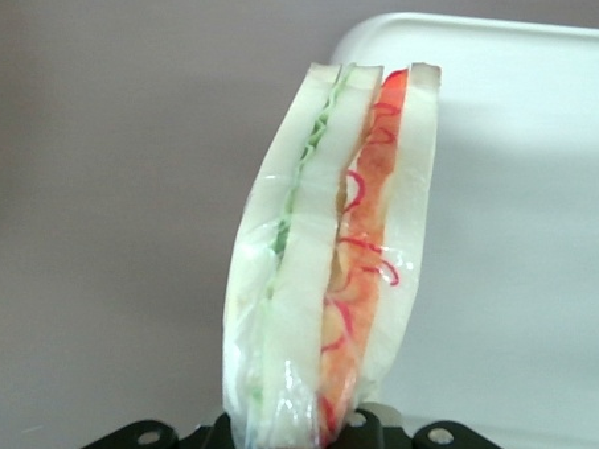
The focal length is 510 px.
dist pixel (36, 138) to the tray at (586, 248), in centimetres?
Roughly 33.3 centimetres.
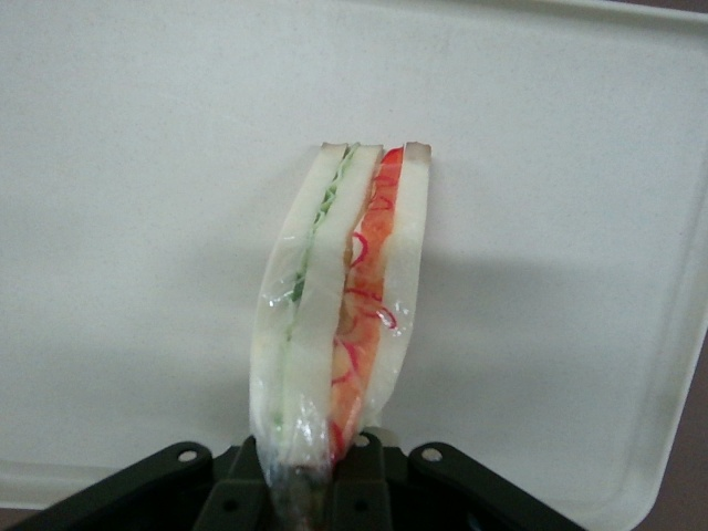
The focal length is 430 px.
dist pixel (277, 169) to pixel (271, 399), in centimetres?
Roughly 11.8 centimetres.
